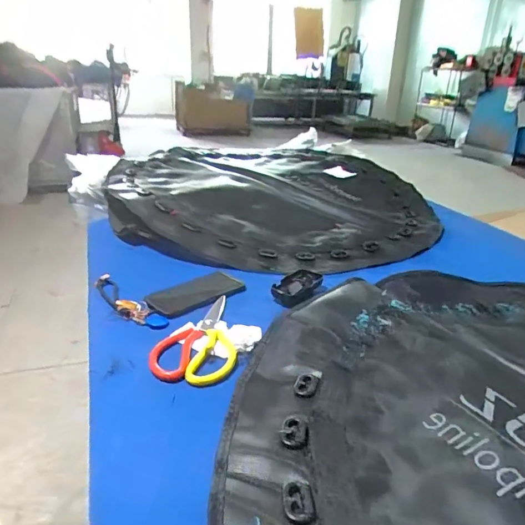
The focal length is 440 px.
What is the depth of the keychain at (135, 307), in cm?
70.5
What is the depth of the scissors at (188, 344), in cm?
62.2
